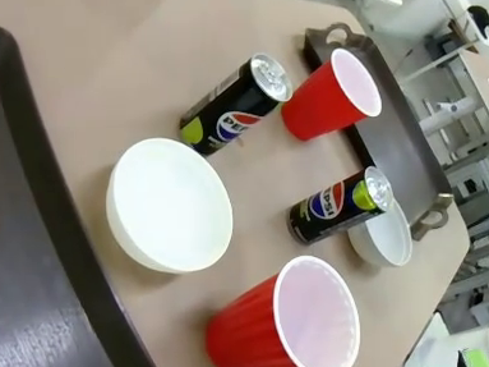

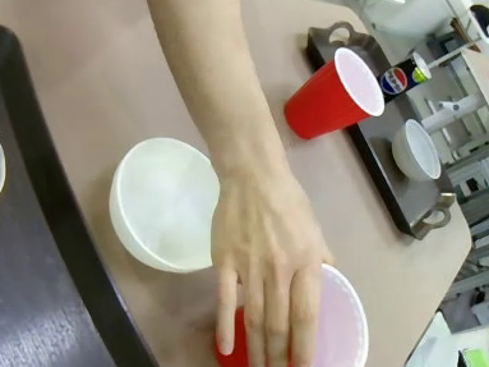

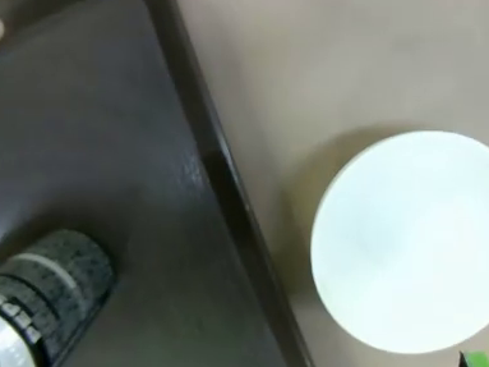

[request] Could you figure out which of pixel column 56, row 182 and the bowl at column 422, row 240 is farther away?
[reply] Pixel column 56, row 182.
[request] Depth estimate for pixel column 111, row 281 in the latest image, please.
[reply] 249 mm.
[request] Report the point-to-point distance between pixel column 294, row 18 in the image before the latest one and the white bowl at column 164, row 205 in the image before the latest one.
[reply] 492 mm.
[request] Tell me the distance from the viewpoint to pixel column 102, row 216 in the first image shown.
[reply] 370 mm.
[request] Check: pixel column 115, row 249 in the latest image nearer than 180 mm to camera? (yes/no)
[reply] No.
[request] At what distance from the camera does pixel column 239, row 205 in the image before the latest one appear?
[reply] 321 mm.
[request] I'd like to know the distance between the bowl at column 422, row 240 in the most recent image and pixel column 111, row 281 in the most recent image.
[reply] 166 mm.
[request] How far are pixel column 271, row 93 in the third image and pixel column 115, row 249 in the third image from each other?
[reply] 123 mm.
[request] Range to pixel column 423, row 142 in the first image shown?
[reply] 896 mm.
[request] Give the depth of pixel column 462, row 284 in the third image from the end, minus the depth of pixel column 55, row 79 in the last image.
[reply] 2103 mm.
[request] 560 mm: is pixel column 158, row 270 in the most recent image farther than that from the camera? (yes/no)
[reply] No.
